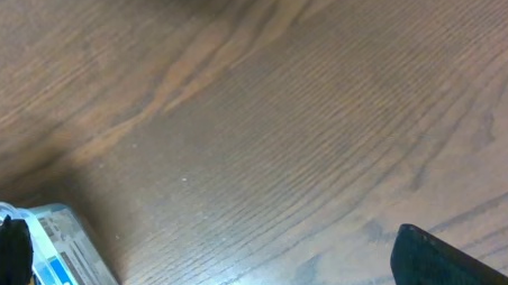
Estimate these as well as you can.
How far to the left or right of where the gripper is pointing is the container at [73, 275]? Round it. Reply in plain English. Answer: I need to move sideways to line up with the container at [73, 275], and the move is 10 centimetres left.
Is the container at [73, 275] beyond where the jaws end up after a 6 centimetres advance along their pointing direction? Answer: Yep.
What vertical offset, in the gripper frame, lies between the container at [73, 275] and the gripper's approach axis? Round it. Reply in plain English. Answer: For the arm to point straight at the container at [73, 275], its up/down shift in the gripper's own frame is 15 centimetres down.
